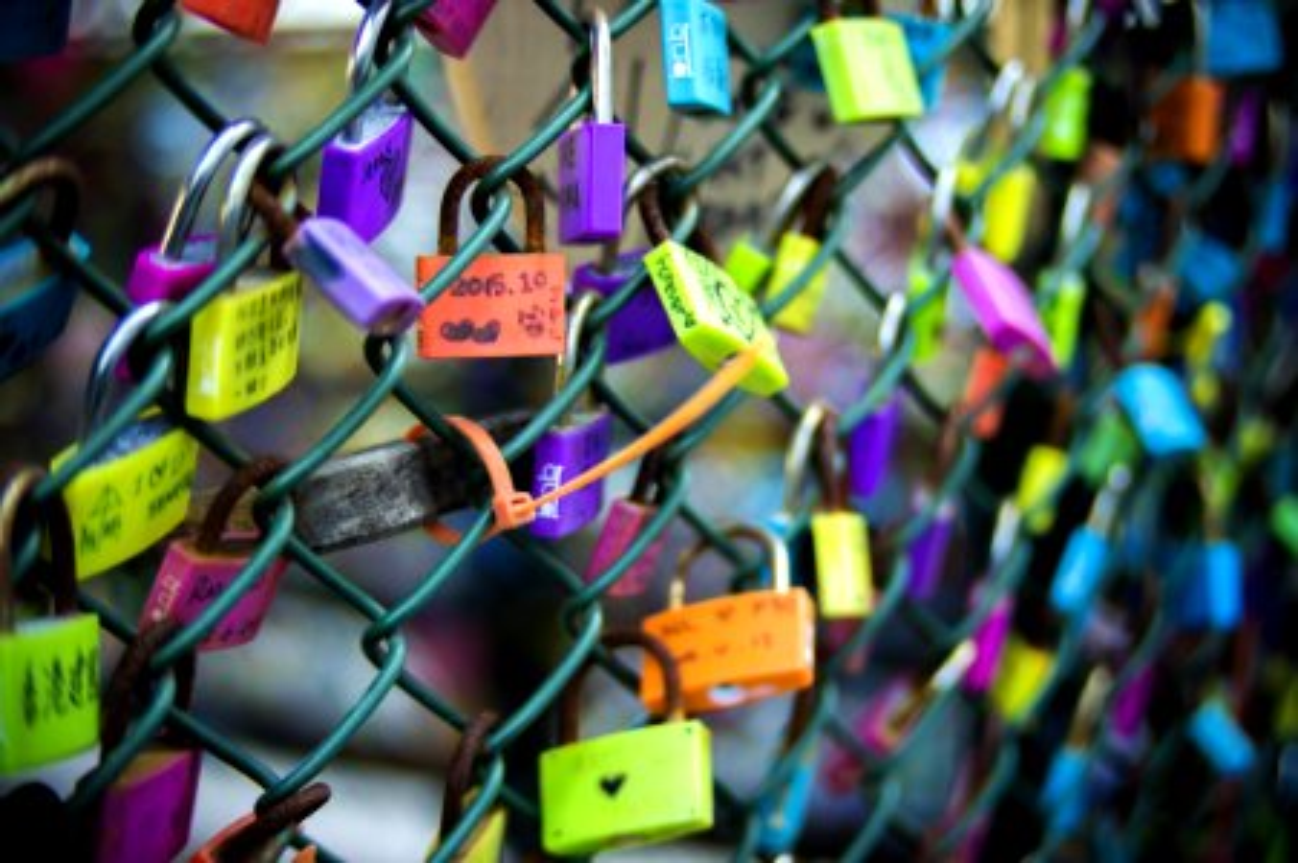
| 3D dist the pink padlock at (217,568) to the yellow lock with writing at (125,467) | 4 centimetres |
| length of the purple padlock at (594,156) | 5 centimetres |
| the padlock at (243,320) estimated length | 6 centimetres |
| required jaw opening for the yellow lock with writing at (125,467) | 3 centimetres |
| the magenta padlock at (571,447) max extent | 6 centimetres |
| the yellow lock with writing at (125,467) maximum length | 5 centimetres |
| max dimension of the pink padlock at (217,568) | 4 centimetres |
